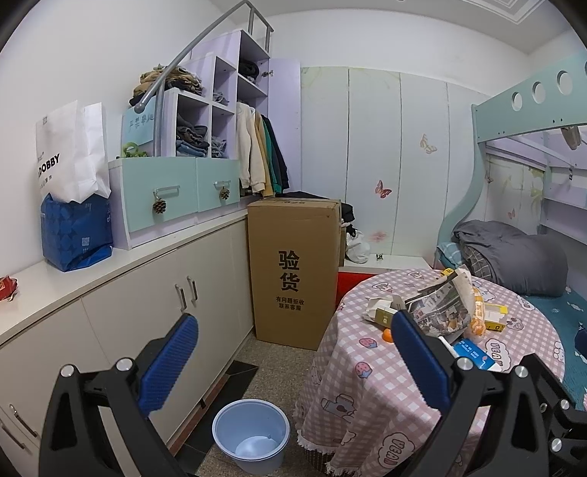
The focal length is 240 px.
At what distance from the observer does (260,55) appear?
135.1 centimetres

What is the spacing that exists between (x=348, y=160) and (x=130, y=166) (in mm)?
1408

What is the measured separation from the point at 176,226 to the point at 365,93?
153.9cm

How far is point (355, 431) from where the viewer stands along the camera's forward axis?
272 millimetres

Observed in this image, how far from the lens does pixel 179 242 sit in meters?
0.708

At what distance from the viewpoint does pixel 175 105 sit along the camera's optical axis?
71.7cm

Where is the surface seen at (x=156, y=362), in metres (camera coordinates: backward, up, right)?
(-0.068, -0.045, -0.051)

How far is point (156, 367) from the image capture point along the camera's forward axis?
0.066m

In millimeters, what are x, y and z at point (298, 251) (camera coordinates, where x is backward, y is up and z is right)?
(-1119, -61, 22)

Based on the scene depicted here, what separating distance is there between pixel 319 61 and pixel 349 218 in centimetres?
125.7

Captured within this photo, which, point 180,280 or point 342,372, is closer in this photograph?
point 342,372

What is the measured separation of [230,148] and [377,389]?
125.9 centimetres

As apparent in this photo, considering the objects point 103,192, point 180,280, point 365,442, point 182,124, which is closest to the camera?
point 365,442

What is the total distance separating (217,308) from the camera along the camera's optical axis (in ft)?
3.136

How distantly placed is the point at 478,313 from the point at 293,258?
89.6 centimetres

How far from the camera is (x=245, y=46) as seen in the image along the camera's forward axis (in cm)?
117.6

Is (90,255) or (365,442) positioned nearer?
(365,442)

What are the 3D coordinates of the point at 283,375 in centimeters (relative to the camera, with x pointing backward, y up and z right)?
(-105.5, -69.3, -5.0)

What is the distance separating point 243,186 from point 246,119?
1.273ft

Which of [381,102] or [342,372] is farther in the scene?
[381,102]

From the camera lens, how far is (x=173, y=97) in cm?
69.6

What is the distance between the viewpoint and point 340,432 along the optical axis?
35.1cm

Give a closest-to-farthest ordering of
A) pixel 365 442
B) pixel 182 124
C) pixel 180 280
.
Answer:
1. pixel 365 442
2. pixel 180 280
3. pixel 182 124
